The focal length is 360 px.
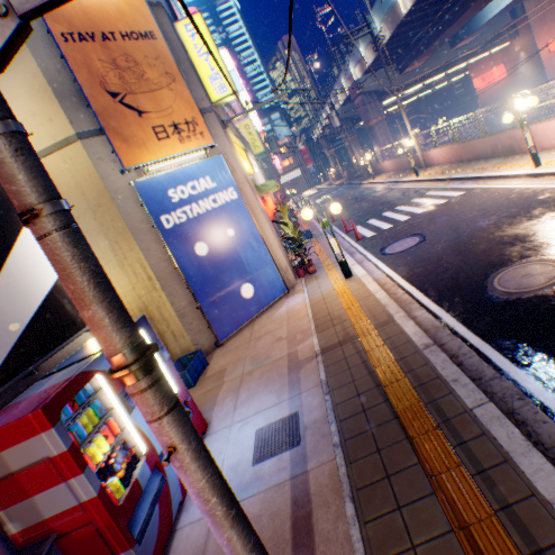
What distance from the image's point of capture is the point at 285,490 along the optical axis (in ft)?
13.3

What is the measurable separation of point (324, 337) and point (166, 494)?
141 inches

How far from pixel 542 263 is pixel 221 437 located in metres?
6.02

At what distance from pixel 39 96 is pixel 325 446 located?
8691mm

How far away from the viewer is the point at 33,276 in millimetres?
4799

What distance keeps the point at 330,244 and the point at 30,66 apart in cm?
766

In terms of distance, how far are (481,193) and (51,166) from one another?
12.6 m

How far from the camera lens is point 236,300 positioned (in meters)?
9.58

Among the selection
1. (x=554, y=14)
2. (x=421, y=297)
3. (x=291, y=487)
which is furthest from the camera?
(x=554, y=14)

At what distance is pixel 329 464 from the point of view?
160 inches

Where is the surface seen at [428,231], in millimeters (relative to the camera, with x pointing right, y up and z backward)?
(4649, 1419, -10644)

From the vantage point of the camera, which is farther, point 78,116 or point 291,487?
point 78,116

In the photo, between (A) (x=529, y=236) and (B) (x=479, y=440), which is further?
(A) (x=529, y=236)

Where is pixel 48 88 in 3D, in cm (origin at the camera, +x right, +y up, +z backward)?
(-480, 403, -756)

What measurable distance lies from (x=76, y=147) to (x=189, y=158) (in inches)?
98.4

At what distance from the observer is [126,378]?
80.7 inches

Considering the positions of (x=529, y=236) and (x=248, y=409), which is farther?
(x=529, y=236)

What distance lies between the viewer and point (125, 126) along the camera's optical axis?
8236 mm

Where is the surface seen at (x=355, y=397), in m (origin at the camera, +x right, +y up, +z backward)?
(1.06, -1.56, -4.88)

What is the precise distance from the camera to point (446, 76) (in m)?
46.5

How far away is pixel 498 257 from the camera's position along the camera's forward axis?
6.97m

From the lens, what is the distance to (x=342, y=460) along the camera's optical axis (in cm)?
404

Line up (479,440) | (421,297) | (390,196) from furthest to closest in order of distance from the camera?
(390,196) → (421,297) → (479,440)
